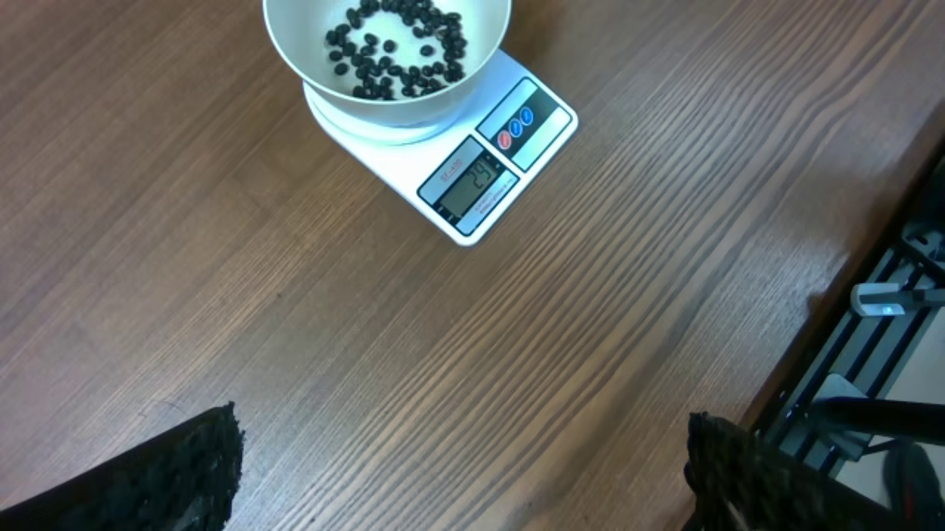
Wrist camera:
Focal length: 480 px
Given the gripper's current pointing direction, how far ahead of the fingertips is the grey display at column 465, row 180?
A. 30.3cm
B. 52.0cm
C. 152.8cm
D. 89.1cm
A. 30.3cm
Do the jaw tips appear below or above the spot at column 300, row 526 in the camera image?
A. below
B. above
B. above
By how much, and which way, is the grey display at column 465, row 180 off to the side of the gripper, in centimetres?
left by 0.7cm
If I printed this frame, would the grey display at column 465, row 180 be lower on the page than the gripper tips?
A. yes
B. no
B. no
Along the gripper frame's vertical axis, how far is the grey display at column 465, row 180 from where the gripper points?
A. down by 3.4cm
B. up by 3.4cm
A. down by 3.4cm
